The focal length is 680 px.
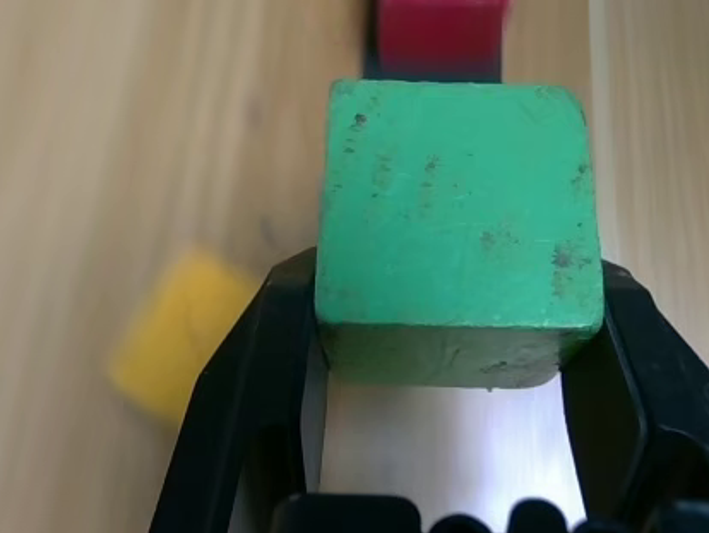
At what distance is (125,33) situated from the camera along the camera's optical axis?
23.9 cm

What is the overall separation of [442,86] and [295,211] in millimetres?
116

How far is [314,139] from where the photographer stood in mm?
224

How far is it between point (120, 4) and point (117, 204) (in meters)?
0.079

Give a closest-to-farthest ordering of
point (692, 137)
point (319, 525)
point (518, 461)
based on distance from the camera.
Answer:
point (319, 525) → point (518, 461) → point (692, 137)

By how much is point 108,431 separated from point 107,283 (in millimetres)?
44

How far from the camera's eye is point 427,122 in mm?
102

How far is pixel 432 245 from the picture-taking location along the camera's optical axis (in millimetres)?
95

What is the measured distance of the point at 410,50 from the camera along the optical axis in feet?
0.742

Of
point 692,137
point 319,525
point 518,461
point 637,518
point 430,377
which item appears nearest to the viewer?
point 319,525

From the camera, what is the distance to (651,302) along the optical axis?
3.82 inches

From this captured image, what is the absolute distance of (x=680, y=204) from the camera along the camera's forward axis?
0.213 metres

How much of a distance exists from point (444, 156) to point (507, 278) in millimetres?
21

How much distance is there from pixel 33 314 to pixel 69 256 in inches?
0.78

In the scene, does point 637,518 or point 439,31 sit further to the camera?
point 439,31

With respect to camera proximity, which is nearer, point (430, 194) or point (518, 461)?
point (430, 194)

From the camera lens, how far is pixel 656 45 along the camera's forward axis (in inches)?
9.17

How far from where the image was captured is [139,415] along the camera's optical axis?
0.196 m

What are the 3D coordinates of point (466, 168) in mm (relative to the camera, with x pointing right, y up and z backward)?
(17, 14, -99)

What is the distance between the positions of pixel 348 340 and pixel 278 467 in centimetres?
2.4

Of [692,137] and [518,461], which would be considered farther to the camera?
[692,137]

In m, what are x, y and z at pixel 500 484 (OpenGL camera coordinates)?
(0.041, -0.060, -0.187)

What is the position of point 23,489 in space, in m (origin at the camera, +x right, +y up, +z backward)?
(-0.089, -0.060, -0.190)
